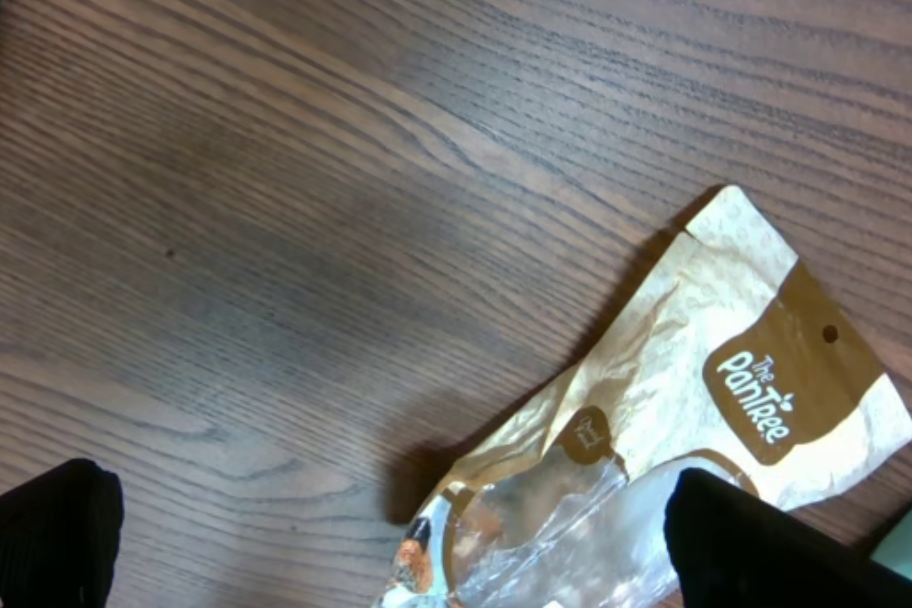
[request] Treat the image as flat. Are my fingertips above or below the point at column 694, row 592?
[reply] In the image, the fingertips are above the point at column 694, row 592.
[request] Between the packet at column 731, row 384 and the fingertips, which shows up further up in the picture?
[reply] In the picture, the packet at column 731, row 384 appears further up.
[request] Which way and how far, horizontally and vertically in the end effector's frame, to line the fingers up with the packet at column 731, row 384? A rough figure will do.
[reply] It's 14 cm right and 6 cm down.
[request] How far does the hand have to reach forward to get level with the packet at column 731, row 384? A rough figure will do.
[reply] About 12 cm along the axis.
